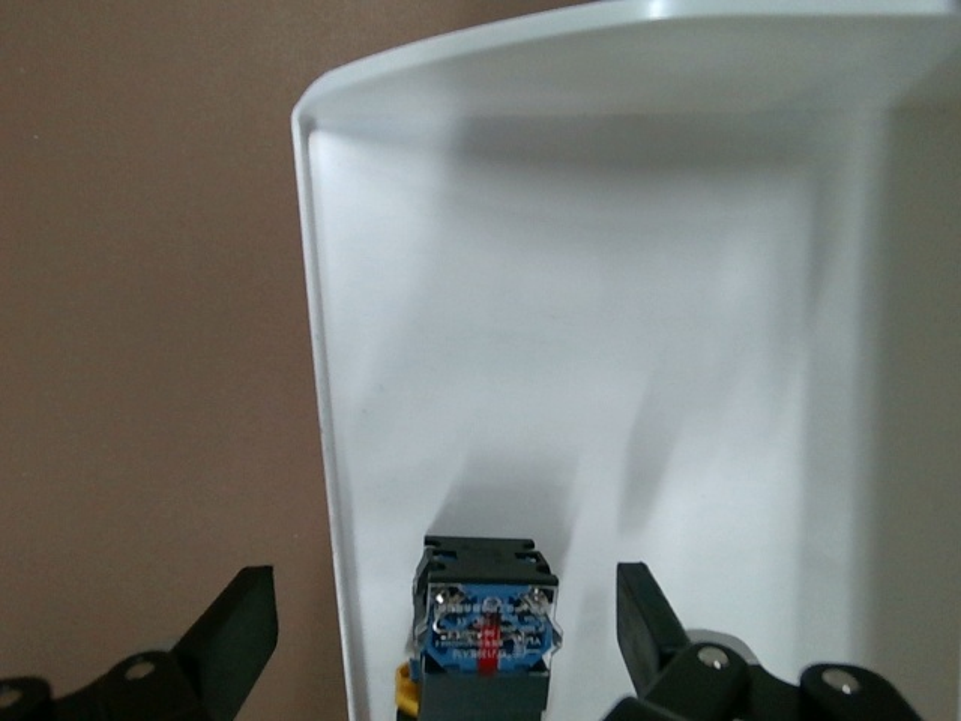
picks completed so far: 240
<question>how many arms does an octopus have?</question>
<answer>An octopus has eight arms.</answer>
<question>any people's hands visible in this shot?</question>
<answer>No, there are no human hands in view.</answer>
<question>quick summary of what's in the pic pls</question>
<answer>Two black gripper fingers are positioned around a small black and blue electrical-looking part with a clear cover, in a white tray on a brown surface.</answer>
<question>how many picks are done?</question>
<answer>240 picks are done so far.</answer>
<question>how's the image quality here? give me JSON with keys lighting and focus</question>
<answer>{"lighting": "dim and uneven, with soft shadows", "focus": "slightly soft"}</answer>
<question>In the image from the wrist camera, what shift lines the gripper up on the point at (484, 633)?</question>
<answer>Right by 11 millimeters; down by 4 millimeters</answer>
